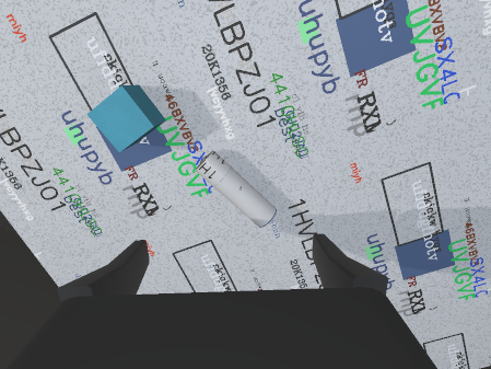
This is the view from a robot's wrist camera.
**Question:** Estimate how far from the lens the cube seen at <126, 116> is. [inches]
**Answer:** 7 in

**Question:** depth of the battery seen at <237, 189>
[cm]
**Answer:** 21 cm

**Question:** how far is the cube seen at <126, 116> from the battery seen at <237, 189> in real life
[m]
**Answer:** 0.09 m

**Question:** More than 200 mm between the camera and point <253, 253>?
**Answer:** yes

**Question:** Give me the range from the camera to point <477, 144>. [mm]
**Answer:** 222 mm

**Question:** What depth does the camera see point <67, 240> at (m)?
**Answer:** 0.25 m

